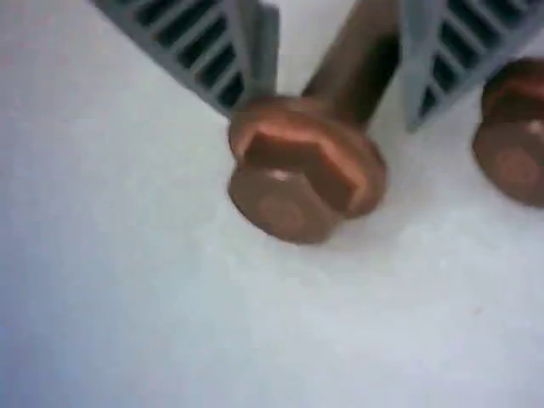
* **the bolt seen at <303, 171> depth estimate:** 6.9 centimetres
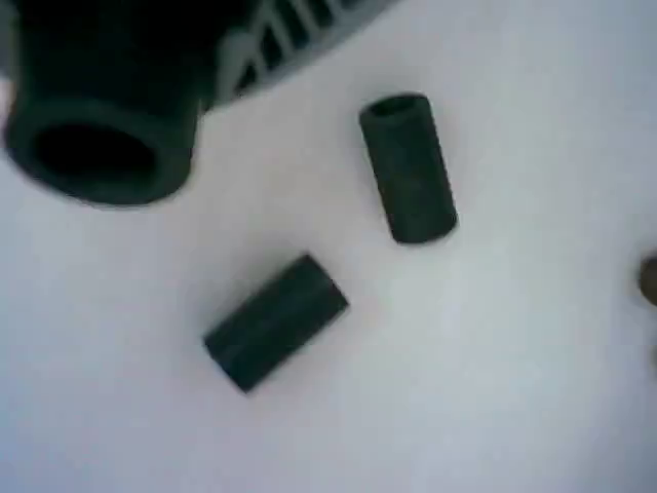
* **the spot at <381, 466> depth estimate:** 21.7 centimetres
